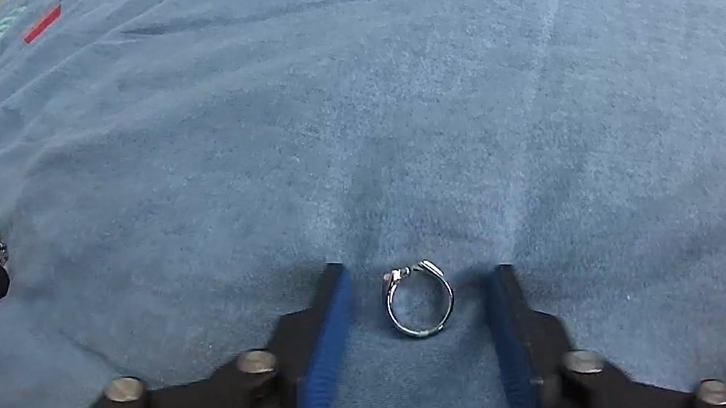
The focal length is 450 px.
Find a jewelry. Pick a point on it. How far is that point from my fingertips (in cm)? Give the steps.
Where the fingertips would meet: pixel (423, 285), depth ≈ 12.9 cm
Jewelry: pixel (394, 277), depth ≈ 11.7 cm
Forward = object depth − fingertip depth = 11.7 − 12.9 = -1.2 cm
Right of the fingertips ≈ -0.8 cm
Down from the fingertips ≈ -0.6 cm
Straight-line distance = √(forward² + right² + down²) = √((-1.2)² + (-0.8)² + (-0.6)²) = 1.6 cm
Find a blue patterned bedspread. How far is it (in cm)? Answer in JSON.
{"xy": [475, 5], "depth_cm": 18.2}
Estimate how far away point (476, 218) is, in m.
0.12
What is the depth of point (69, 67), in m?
0.21
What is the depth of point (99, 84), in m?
0.19
